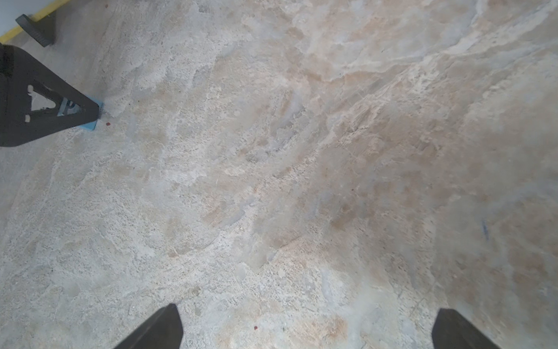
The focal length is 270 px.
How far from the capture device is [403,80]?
0.168 meters

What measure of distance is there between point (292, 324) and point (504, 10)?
0.227 meters

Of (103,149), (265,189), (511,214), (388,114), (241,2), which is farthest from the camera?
(103,149)

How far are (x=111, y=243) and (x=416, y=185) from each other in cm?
25.7

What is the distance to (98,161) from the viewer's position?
0.923 feet

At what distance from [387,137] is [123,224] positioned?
233 mm

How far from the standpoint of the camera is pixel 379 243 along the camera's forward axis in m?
0.158

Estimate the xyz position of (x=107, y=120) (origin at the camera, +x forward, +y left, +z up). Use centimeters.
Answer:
(28.8, 17.2, 5.1)

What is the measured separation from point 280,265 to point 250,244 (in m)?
0.027

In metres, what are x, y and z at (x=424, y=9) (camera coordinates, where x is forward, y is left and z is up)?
(0.170, -0.099, 0.105)

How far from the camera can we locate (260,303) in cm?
18.4

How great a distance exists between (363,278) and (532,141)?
12.0 centimetres

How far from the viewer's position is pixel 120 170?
0.873ft

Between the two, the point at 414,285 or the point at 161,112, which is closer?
the point at 414,285

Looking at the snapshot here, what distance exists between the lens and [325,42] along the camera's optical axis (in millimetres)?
197

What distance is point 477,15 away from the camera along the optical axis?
15.5cm

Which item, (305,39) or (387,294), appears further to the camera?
(305,39)

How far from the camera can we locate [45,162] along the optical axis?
318 millimetres

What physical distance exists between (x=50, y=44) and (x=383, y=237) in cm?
43.5

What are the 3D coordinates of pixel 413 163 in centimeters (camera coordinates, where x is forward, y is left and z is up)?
(15.7, -8.4, 0.6)

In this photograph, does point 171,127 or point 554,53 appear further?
point 171,127

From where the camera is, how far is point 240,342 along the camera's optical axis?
0.186 meters

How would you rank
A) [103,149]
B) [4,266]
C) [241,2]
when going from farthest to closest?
[4,266], [103,149], [241,2]
